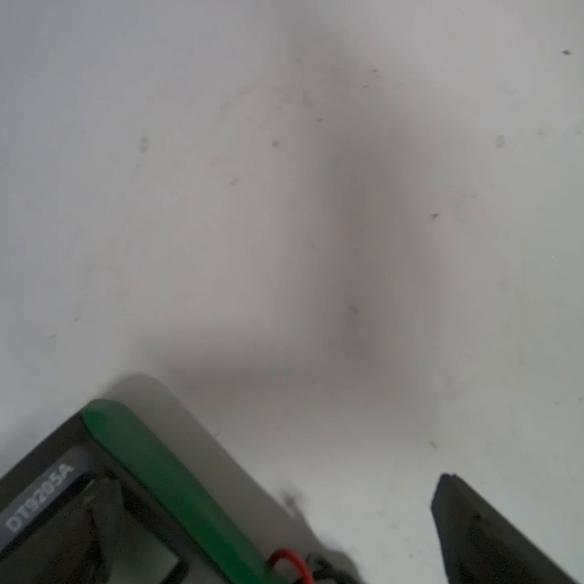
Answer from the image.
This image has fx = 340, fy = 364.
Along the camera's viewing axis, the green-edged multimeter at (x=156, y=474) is 0.102 meters out.
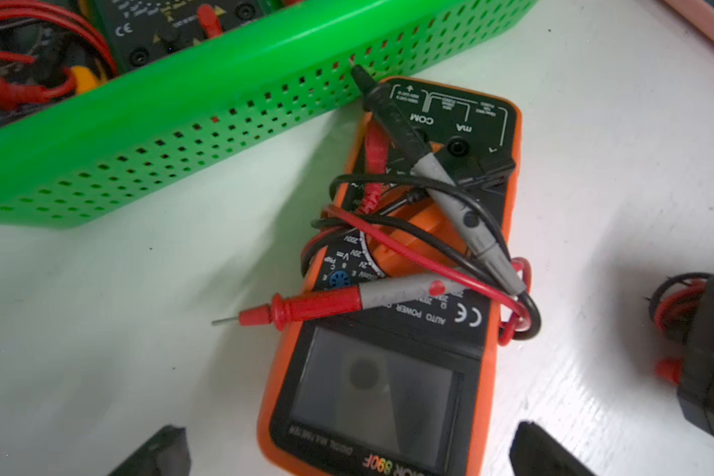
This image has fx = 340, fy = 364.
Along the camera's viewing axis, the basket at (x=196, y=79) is 0.093 meters out.
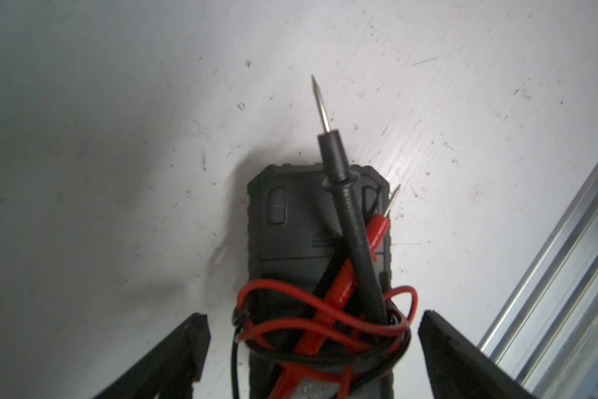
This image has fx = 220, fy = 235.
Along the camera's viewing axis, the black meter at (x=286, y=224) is 0.091 meters out.
